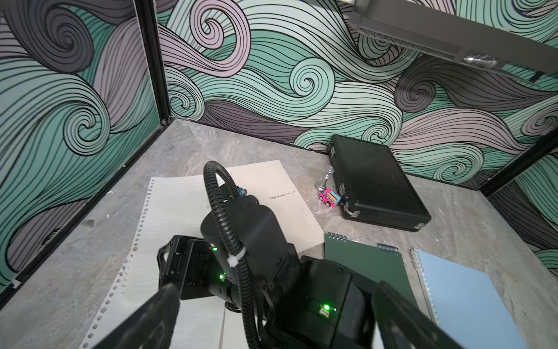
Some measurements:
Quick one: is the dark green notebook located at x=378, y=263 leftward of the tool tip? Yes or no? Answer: no
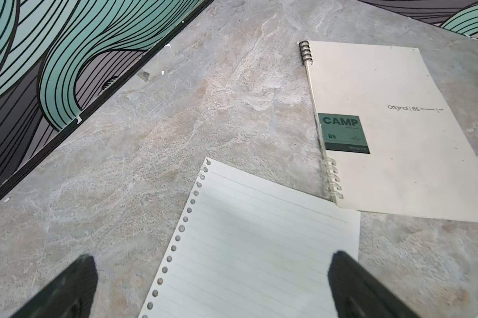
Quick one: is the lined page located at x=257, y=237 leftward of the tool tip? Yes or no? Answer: no
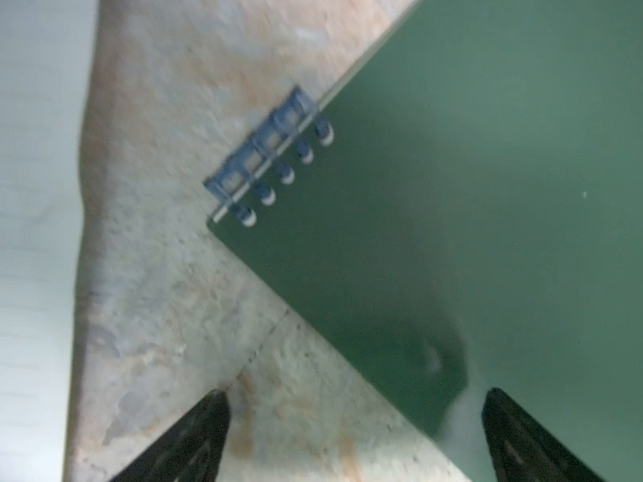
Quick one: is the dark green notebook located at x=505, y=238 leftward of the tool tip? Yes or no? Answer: no
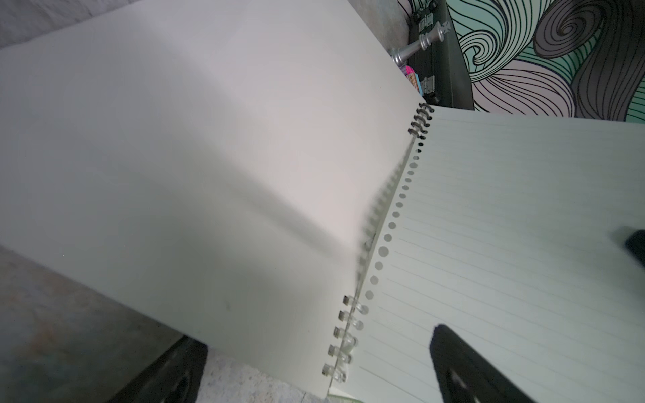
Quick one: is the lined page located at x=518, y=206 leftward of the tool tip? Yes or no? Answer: no
